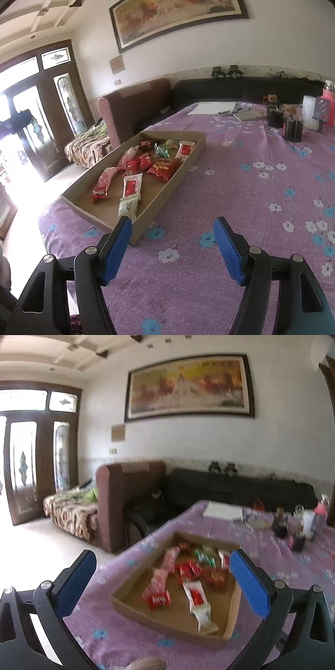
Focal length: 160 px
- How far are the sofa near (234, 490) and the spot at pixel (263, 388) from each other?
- roughly 138 centimeters
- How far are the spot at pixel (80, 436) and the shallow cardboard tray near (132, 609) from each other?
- roughly 353 centimeters
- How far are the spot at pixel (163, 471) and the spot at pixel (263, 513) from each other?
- roughly 149 centimeters
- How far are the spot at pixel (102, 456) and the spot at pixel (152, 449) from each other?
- roughly 105 centimeters
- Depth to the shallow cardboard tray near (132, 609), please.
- roughly 19 centimeters
